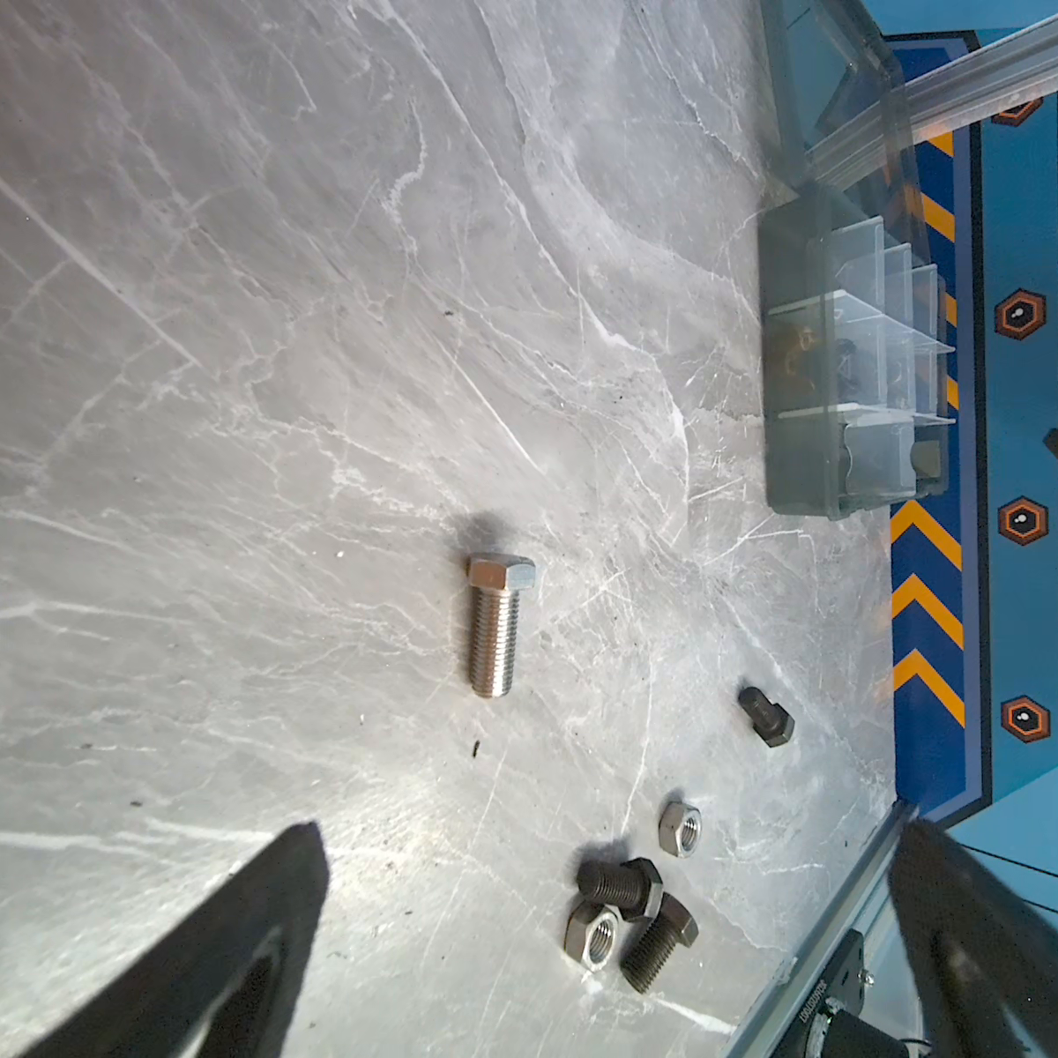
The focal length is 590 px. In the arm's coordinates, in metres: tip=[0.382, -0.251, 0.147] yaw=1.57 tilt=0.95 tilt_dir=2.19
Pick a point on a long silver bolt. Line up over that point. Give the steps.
Long silver bolt: pixel (501, 575)
Spot straight below the gripper: (279, 706)
Gap right in the image ≈ 0.067 m
Gap up in the image ≈ 0.035 m
Image right, in the arm's axes = (cos(yaw), sin(yaw)) = (cos(1.57), sin(1.57)) = (0.001, 1.000)
Image up, in the arm's axes = (-sin(yaw), cos(yaw)) = (-1.000, 0.001)
Move = gap right × image right + gap up × image up = 0.067 × (0.001, 1.000) + 0.035 × (-1.000, 0.001) = (-0.035, 0.067) m
Target = tip + move = (0.382, -0.251) + (-0.035, 0.067) = (0.347, -0.184) m
Length of the move = √((-0.035)² + 0.067²) = 0.076 m
Lined up already (within 0.02 m)? 0.076 ≥ 0.02, so no
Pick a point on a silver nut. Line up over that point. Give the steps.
Silver nut: pixel (682, 821)
Spot straight below the gripper: (279, 706)
Gap right in the image ≈ 0.200 m
Gap up in the image ≈ -0.098 m
Image right, in the arm's axes = (cos(yaw), sin(yaw)) = (cos(1.57), sin(1.57)) = (0.001, 1.000)
Image up, in the arm's axes = (-sin(yaw), cos(yaw)) = (-1.000, 0.001)
Move = gap right × image right + gap up × image up = 0.200 × (0.001, 1.000) + (-0.098) × (-1.000, 0.001) = (0.098, 0.200) m
Target = tip + move = (0.382, -0.251) + (0.098, 0.200) = (0.480, -0.051) m
Length of the move = √(0.098² + 0.200²) = 0.223 m
Lined up already (within 0.02 m)? 0.223 ≥ 0.02, so no
